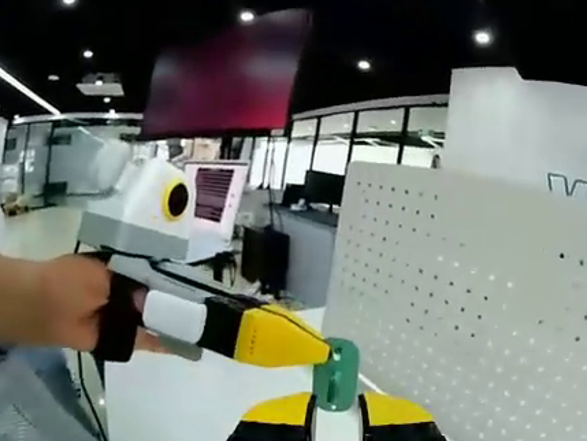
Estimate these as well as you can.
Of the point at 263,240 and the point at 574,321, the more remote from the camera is the point at 263,240.
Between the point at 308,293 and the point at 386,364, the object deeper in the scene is the point at 308,293.
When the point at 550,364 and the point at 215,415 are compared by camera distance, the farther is the point at 215,415.
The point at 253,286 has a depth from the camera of 2.702 m.
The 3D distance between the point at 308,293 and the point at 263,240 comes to 0.627 m.
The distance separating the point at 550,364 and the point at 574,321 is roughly 0.058 m.
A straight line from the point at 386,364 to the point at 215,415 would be 0.279 m long.
